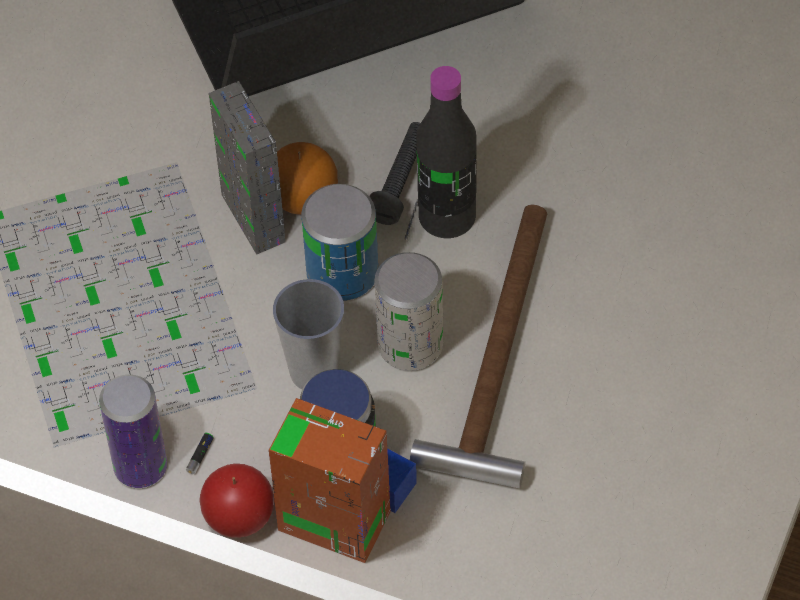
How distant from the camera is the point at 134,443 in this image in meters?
2.648

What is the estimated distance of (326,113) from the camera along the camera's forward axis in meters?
2.973

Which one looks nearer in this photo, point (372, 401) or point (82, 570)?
point (82, 570)

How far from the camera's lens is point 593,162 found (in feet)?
9.613

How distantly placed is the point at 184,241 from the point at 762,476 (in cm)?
64.5

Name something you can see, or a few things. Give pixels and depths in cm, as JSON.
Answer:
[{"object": "hammer", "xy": [491, 374], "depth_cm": 275.8}, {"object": "box", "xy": [330, 479], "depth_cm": 256.1}]

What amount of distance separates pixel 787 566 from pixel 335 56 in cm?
109.9

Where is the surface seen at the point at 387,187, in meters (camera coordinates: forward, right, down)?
(2.884, -0.013, -0.117)

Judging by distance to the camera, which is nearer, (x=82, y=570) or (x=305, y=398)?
(x=82, y=570)

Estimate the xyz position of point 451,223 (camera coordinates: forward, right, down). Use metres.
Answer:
(2.858, 0.053, -0.079)

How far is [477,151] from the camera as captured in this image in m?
2.941

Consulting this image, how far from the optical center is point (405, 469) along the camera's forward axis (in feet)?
8.807

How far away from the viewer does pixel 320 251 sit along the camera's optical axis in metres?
2.769

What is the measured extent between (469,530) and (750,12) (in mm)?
712

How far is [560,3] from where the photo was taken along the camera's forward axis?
304.9 cm

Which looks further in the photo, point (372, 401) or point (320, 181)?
point (320, 181)

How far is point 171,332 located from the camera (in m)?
2.823

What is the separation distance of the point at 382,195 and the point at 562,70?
0.895 feet
